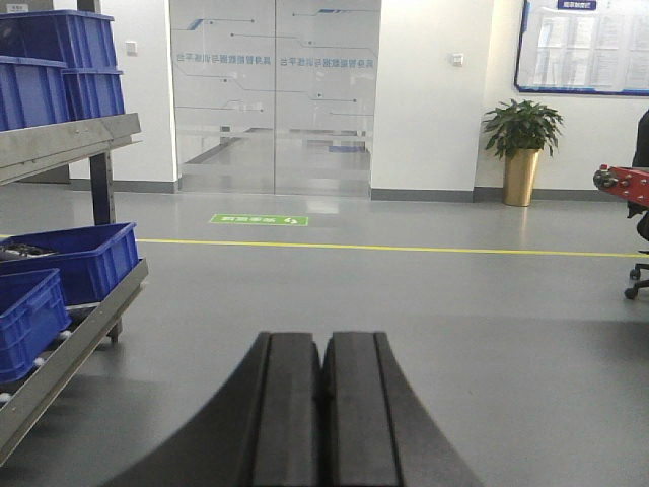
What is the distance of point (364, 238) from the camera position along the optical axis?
3.372 m

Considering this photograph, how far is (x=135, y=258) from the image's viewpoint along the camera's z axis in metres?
1.790

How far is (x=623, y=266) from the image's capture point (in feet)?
9.768

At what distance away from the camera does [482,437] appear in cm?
148.6

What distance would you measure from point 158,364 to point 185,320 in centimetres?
35.9

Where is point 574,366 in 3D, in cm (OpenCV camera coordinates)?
(96.8, 54.1, 188.0)

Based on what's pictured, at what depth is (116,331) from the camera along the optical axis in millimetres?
1955

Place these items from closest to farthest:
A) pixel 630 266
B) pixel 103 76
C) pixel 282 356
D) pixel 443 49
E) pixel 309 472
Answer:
pixel 309 472 < pixel 282 356 < pixel 103 76 < pixel 630 266 < pixel 443 49

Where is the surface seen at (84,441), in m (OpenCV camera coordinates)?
(-0.654, 0.623, 1.419)

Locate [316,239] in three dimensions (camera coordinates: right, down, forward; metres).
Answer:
(0.011, 0.120, 3.315)

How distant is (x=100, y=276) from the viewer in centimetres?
151.6

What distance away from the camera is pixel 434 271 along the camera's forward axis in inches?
111.02

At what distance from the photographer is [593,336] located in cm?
212.4

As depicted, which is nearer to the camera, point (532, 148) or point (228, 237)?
point (228, 237)

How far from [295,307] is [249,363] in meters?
2.229

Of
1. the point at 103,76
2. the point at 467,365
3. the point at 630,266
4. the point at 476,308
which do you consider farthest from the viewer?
the point at 630,266

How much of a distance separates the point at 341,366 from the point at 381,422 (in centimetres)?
1.5

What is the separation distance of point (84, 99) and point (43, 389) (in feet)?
2.515

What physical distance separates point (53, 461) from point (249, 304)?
1.081 m

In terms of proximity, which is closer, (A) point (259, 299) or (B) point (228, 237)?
(A) point (259, 299)

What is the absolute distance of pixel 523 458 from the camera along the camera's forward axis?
1410mm

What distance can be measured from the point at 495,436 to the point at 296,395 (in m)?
1.620

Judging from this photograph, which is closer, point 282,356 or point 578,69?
point 282,356
